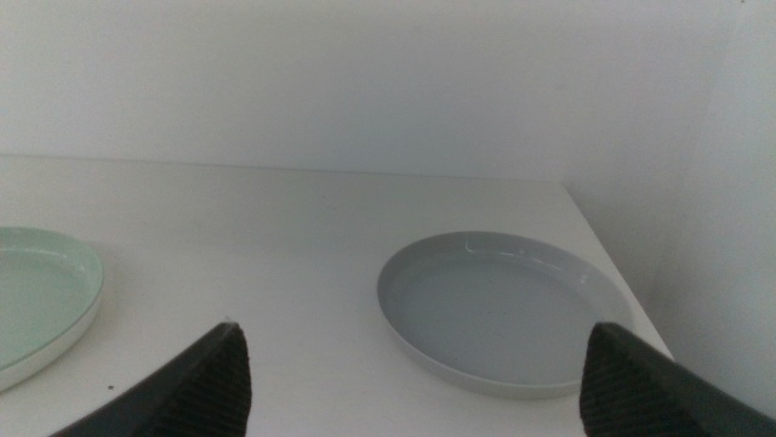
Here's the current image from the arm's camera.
lateral gap from the fingertips to the grey bowl @ (503, 308) ... 7.9 cm right.
the green bowl @ (35, 298) depth (from camera) ... 38.9 cm.
the grey bowl @ (503, 308) forward distance from tips along the approach axis ... 26.5 cm.
the green bowl @ (35, 298) side-to-side offset relative to the gripper ... 25.7 cm left.
